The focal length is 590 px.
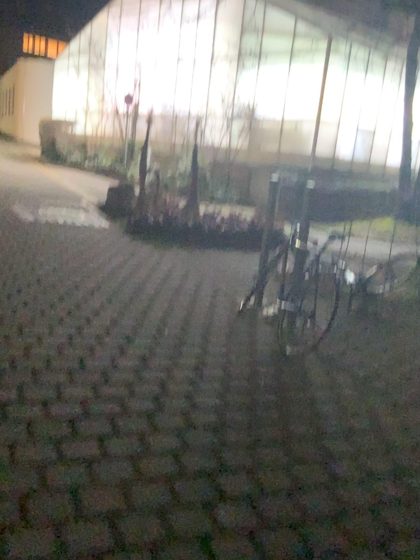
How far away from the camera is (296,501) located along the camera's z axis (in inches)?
100

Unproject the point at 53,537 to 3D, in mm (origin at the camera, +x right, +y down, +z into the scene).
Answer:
(-558, 919, 2105)

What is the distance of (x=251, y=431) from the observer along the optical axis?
3.12m

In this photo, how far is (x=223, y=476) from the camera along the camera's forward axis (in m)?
2.66

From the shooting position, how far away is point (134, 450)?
2.76m

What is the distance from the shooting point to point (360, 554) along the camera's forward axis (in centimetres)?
226

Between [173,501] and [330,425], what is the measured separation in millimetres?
1222

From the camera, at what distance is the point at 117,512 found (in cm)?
230

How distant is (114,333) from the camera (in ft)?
14.3

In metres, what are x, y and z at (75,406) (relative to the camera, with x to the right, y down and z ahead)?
(-0.70, 0.66, 3.12)

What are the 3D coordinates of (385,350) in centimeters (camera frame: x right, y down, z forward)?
(145, 58, 484)

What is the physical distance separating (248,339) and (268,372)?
709mm

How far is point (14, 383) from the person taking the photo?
3.28 metres

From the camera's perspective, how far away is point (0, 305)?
463 cm
